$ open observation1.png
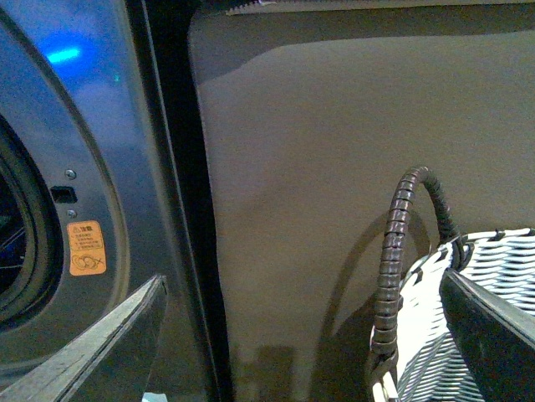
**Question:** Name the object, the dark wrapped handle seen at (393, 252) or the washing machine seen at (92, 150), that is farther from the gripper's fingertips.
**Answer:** The washing machine

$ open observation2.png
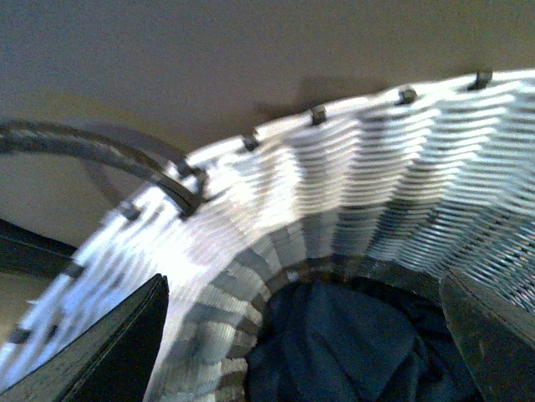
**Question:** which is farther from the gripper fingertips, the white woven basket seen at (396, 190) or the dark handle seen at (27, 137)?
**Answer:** The white woven basket

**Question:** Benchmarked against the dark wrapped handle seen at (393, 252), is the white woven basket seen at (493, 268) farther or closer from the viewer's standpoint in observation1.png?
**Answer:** Farther

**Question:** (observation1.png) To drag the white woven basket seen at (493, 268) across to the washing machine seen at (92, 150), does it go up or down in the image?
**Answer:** Up

